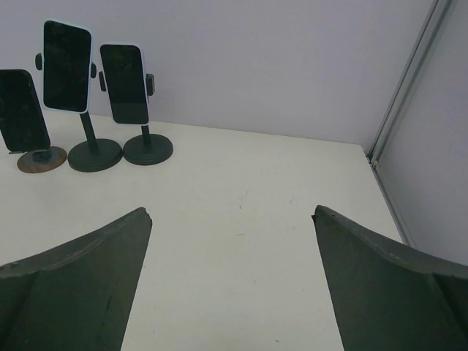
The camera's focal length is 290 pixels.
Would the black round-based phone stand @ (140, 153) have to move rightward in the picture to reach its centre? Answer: yes
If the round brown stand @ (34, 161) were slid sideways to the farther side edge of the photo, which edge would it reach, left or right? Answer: right
